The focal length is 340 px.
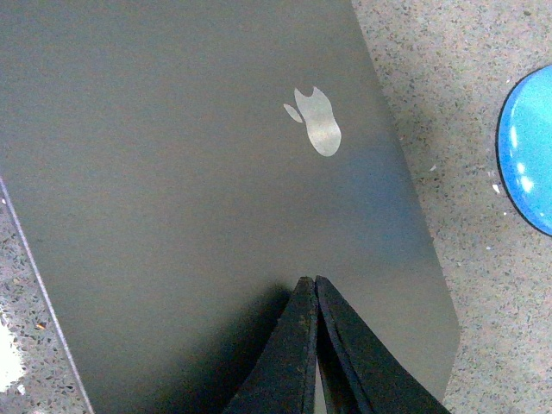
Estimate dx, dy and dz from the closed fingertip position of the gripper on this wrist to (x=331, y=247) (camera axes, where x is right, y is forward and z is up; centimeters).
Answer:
(1.2, 2.1, 1.0)

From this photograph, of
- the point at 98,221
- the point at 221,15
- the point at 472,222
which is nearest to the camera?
the point at 98,221

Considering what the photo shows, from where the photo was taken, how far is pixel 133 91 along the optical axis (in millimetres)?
76

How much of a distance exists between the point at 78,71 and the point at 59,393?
0.174 meters

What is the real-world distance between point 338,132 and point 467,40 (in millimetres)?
193

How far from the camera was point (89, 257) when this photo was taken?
0.211ft

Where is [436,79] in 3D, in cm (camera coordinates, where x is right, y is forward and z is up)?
(11.8, 25.1, 9.7)

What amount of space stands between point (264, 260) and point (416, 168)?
7.18 inches

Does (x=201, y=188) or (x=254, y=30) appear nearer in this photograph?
(x=201, y=188)

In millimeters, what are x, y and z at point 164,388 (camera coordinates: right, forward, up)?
(-23, 70, -36)

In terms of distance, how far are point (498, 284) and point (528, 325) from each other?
0.140ft

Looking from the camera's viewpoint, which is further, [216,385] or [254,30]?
[254,30]

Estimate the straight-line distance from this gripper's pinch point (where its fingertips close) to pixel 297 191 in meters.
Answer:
0.032

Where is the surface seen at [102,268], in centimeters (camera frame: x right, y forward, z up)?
(-3.3, 6.6, -1.1)

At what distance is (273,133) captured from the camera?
4.29 inches

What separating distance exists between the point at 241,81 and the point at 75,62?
0.150ft

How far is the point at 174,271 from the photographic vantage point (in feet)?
0.251

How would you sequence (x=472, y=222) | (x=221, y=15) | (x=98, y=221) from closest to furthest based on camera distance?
(x=98, y=221), (x=221, y=15), (x=472, y=222)

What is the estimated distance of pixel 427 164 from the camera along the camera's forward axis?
9.61 inches

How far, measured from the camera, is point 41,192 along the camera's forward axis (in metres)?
0.060

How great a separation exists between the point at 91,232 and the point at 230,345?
4.2cm

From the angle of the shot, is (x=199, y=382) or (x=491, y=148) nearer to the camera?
(x=199, y=382)

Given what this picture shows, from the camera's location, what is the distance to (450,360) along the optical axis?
0.217 metres

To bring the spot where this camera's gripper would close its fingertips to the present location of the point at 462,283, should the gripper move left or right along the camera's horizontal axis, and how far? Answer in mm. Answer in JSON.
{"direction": "right", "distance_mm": 127}

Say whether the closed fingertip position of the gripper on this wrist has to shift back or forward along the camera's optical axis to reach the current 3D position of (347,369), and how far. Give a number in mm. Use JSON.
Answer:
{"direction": "back", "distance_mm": 32}

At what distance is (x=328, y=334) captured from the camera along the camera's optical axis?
0.079m

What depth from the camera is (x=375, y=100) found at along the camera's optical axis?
20.8 cm
